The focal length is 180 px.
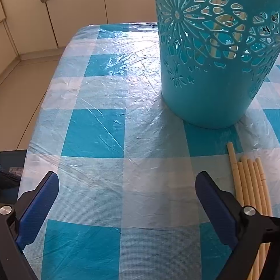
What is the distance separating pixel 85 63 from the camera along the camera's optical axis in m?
0.22

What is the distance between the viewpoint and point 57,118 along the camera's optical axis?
166 mm

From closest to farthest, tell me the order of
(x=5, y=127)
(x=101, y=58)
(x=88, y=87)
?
(x=88, y=87) < (x=101, y=58) < (x=5, y=127)

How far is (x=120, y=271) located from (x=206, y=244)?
0.06m

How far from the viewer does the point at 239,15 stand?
0.07 metres

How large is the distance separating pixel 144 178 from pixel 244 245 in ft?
0.30

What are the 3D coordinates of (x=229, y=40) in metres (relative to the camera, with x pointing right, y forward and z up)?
(0.055, 0.083, 0.057)

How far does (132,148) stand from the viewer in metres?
0.15

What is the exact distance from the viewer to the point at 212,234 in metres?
0.11

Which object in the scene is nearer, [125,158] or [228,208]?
[228,208]

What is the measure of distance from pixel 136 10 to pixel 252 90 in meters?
0.94

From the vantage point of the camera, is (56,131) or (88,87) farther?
(88,87)

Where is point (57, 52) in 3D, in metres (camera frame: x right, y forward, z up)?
(-0.564, 1.016, 0.595)

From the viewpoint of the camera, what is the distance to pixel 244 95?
0.12 m

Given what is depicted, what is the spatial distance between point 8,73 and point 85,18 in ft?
2.25

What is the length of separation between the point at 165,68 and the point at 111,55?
12.3 centimetres

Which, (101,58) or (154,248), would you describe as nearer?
(154,248)

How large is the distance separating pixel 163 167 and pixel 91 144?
65 millimetres

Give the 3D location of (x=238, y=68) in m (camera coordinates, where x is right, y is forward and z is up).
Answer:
(0.066, 0.098, 0.046)

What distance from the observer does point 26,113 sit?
0.75 metres

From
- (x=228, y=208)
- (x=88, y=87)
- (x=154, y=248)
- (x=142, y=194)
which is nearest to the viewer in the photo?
(x=228, y=208)

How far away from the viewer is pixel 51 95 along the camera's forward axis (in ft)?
0.61

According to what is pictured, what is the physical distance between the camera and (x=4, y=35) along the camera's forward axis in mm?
774
